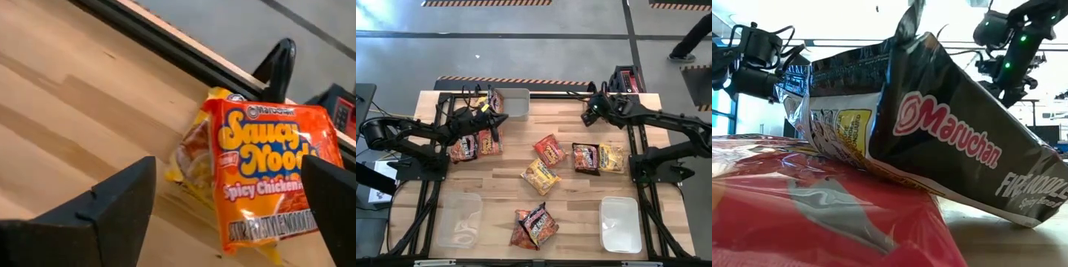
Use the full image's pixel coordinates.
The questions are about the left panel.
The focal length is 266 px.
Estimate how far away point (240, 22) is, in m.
1.540
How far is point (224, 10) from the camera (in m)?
1.541
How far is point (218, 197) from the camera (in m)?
0.187
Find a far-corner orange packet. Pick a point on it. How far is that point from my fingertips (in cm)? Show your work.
Where the fingertips would meet: pixel (232, 166), depth ≈ 10.9 cm
Far-corner orange packet: pixel (272, 173), depth ≈ 20.1 cm
Forward = object depth - fingertip depth = 20.1 - 10.9 = 9.2 cm
Right of the fingertips ≈ 3.9 cm
Down from the fingertips ≈ 2.1 cm
Straight-line distance = √(forward² + right² + down²) = √(9.2² + 3.9² + 2.1²) = 10.2 cm
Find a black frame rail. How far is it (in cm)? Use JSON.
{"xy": [185, 55], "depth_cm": 28.2}
